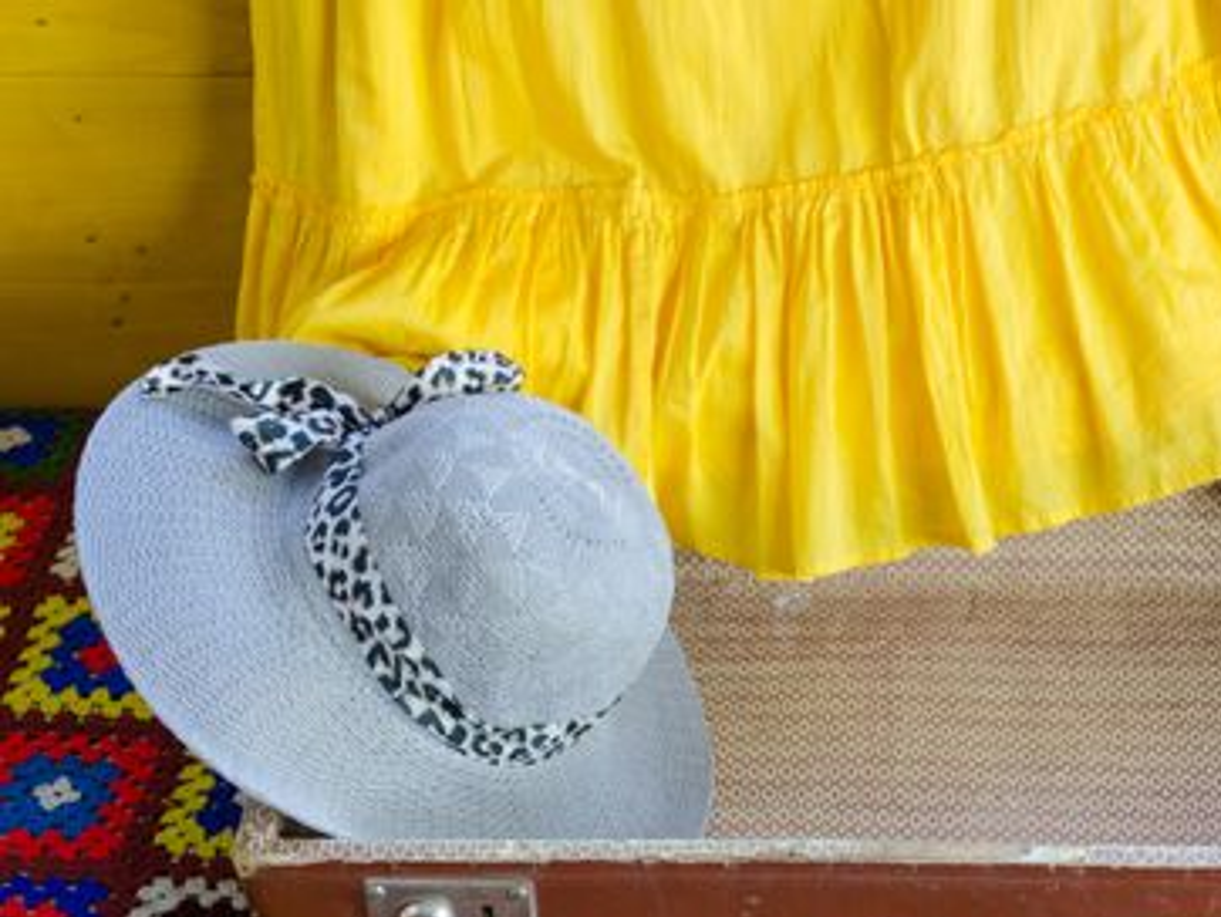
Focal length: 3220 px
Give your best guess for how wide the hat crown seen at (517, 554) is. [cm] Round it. Around 15 centimetres across.
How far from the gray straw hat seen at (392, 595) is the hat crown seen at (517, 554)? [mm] About 57 millimetres, straight-line.
